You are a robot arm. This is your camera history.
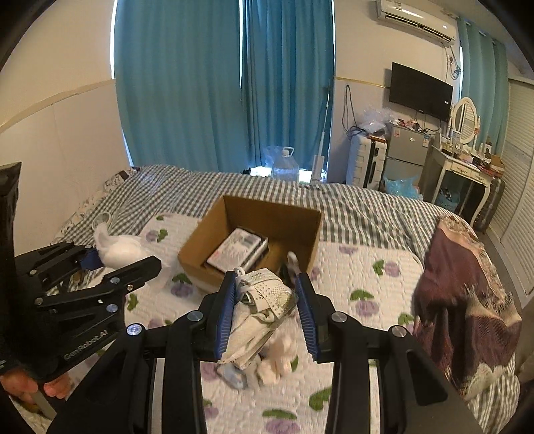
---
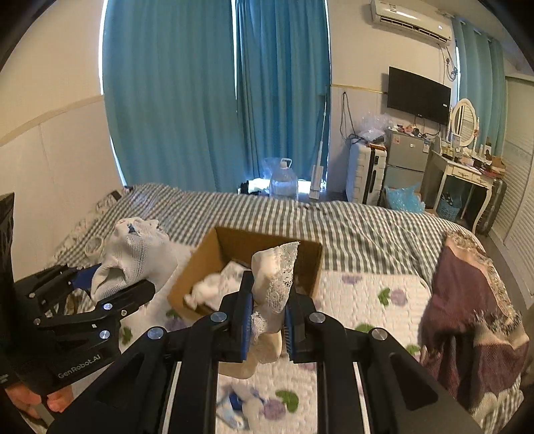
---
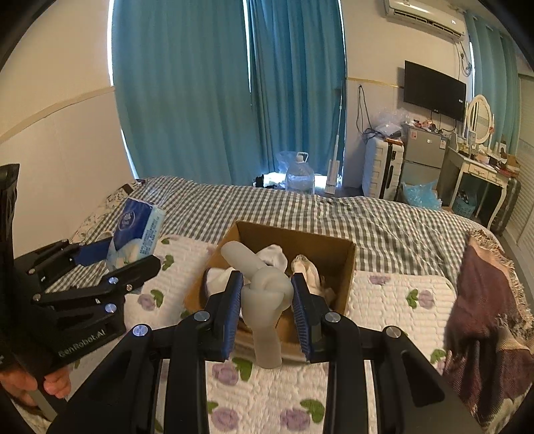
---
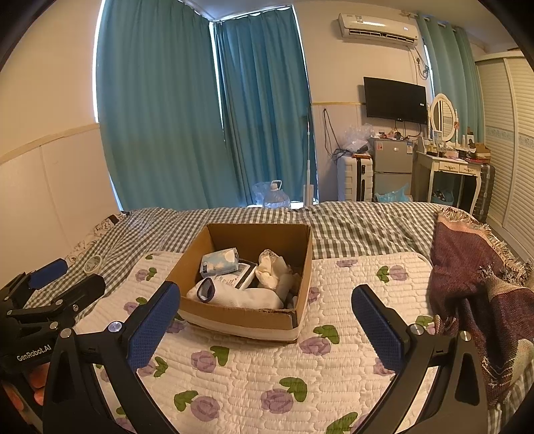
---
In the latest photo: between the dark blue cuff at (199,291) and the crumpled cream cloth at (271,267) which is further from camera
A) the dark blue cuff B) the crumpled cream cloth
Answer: B
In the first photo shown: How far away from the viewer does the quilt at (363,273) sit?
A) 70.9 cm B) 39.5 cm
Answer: B
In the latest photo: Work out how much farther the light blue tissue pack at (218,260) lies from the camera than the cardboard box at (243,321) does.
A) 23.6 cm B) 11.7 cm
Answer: B
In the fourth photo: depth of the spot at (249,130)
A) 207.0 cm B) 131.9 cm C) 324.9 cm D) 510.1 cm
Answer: A
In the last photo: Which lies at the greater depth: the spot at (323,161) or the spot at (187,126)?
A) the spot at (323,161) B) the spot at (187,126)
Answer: A
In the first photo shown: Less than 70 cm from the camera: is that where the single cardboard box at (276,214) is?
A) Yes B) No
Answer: A
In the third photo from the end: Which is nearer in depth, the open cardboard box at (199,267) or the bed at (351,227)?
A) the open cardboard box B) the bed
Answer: A
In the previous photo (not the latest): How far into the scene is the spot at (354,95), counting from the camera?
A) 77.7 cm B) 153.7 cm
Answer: B
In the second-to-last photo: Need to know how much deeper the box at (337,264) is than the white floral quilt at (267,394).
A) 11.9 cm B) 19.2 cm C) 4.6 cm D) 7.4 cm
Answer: A
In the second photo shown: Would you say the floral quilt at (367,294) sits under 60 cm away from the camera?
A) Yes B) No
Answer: A
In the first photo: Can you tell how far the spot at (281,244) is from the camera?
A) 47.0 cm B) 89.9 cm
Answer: A
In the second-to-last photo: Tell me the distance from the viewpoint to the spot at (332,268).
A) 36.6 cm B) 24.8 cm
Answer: A
